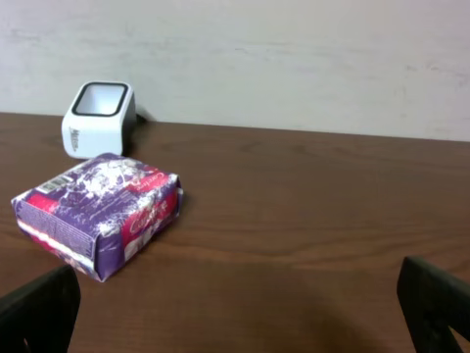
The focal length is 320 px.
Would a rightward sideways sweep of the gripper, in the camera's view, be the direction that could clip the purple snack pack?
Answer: No
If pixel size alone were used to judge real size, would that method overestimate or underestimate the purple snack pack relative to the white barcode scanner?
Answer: Overestimate
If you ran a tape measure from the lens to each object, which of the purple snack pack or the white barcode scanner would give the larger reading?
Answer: The white barcode scanner
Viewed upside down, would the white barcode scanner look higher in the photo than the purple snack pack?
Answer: No
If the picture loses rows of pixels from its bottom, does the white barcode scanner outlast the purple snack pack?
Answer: Yes
